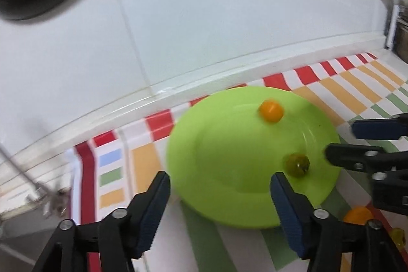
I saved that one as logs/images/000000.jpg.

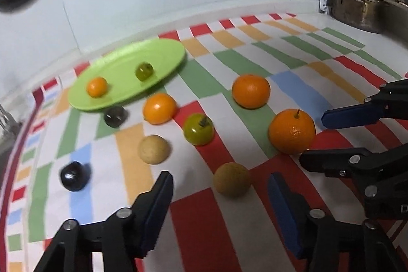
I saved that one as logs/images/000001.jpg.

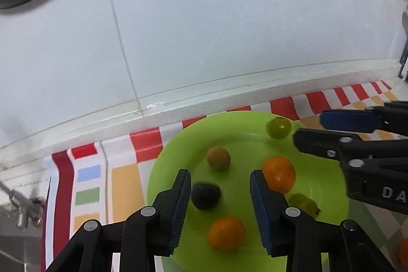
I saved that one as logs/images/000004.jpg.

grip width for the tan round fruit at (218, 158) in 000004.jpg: 2.6 cm
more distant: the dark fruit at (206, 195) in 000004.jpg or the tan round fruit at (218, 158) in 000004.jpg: the tan round fruit
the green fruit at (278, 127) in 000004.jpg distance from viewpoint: 23.4 cm
